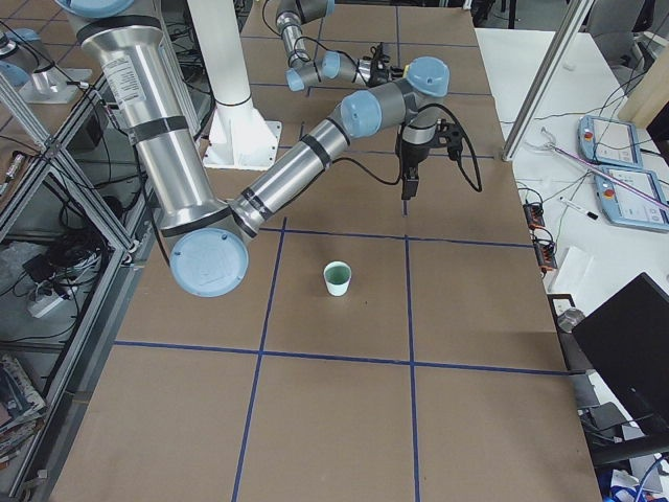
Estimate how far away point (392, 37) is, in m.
1.98
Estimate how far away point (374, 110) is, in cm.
66.3
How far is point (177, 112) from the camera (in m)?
0.59
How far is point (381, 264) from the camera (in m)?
1.19
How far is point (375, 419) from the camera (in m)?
0.93
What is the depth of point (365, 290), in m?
1.13
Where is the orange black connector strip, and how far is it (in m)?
(545, 251), 1.287 m
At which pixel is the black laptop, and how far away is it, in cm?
(625, 340), 82.7 cm
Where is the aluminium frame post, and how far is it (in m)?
(566, 38), 1.053 m
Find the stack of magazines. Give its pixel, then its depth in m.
(21, 406), 1.519 m
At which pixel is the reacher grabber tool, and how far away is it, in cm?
(599, 170), 152.2 cm
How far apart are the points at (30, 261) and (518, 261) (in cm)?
229.0
